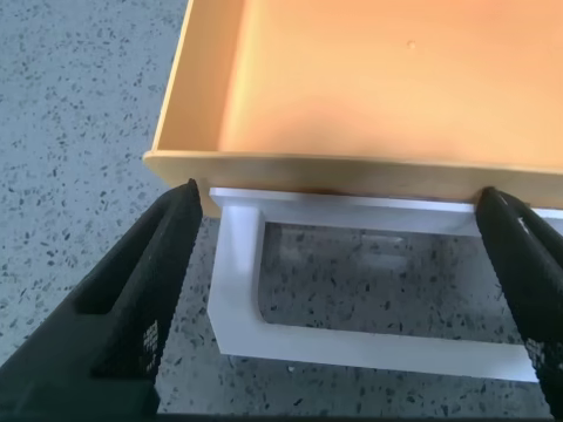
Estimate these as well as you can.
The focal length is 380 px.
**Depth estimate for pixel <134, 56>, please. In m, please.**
0.223 meters

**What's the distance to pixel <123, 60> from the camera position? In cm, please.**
22.3 centimeters

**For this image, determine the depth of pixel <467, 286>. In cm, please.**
16.4 centimeters

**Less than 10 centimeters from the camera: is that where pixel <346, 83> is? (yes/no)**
no

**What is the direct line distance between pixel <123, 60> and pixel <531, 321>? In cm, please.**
23.1 centimeters

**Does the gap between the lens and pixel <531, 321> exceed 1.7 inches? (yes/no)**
yes

